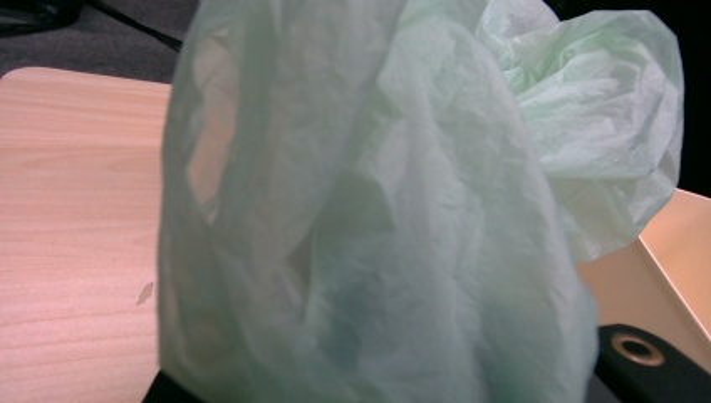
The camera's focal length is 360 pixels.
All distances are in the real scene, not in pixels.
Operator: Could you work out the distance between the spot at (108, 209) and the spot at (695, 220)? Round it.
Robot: 45 centimeters
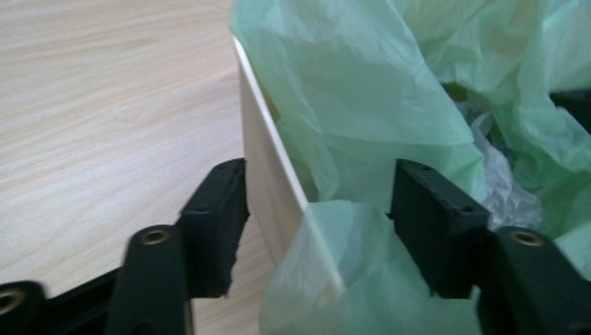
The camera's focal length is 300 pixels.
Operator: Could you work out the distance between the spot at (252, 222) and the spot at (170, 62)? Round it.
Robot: 15 centimeters
